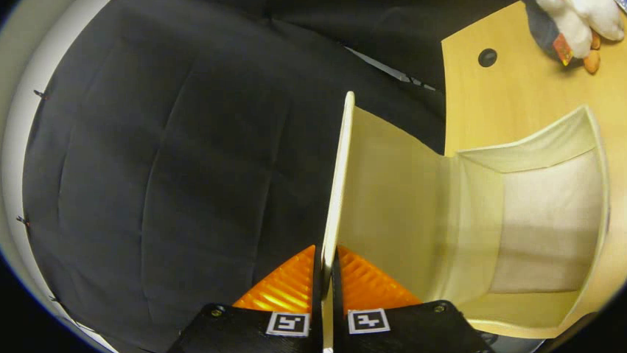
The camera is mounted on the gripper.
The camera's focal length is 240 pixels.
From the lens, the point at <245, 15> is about 659 mm away.
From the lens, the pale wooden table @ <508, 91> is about 343 mm away.
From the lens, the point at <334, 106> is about 777 mm away.
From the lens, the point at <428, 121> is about 894 mm away.
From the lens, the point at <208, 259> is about 664 mm away.
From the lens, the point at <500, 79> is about 361 mm away.
